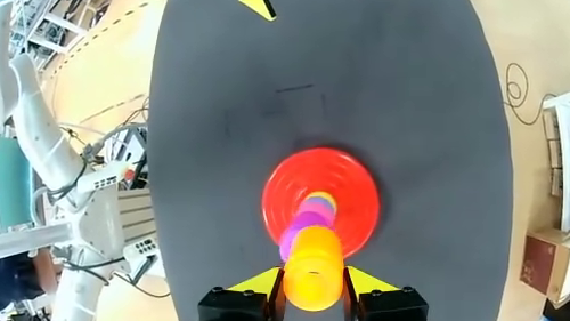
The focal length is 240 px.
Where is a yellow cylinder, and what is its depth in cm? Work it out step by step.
Position in the image: (314, 267)
Edge pixels: (285, 266), (342, 270)
Apparent span = √((342 − 285)² + (270 − 266)²) = 57 px
Actual span ≈ 2.7 cm
Distance from the camera = focal length × actual span ÷ apparent span = 240 × 2.7 ÷ 57 = 11.4 cm
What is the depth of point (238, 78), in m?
0.358
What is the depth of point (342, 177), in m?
0.334
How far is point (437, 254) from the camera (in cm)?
35.1
